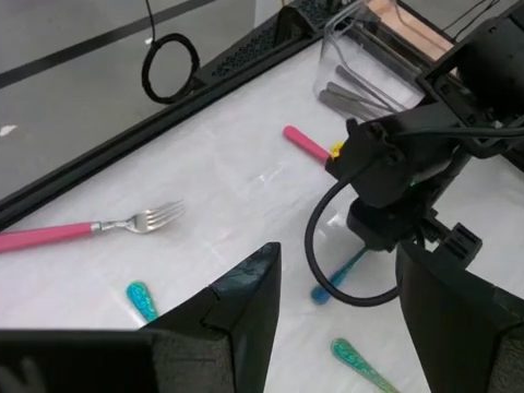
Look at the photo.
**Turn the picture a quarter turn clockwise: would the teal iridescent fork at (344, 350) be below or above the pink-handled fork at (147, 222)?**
Below

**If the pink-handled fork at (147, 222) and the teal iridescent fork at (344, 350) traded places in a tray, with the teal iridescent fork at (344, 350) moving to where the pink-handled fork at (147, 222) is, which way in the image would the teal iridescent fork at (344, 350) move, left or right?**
Left

